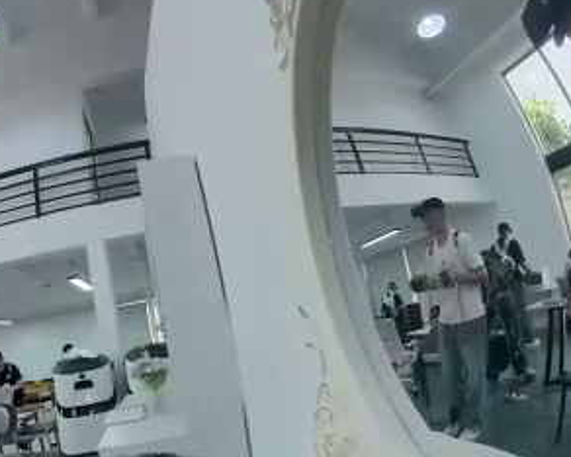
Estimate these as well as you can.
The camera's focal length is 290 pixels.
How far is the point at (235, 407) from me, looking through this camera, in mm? Looks like 990 millimetres.
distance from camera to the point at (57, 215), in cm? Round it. 271 centimetres, roughly.
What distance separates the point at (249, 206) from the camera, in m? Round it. That's 0.70 metres.
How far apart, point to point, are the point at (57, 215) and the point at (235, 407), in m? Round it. Around 3.07 metres.
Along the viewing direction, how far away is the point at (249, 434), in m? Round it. Estimated at 0.97 metres.
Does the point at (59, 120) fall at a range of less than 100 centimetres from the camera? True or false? False.
